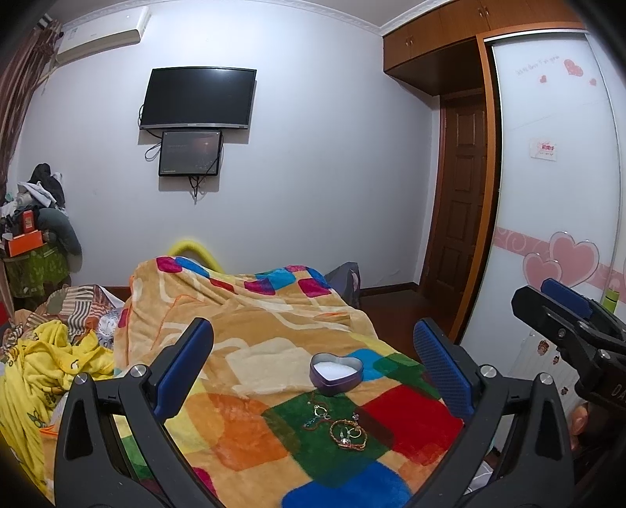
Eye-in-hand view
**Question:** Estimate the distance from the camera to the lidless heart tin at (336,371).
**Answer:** 1.4 feet or so.

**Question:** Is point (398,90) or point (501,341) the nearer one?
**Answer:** Point (501,341) is nearer the lens.

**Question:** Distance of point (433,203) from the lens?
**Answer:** That's 6.8 feet.

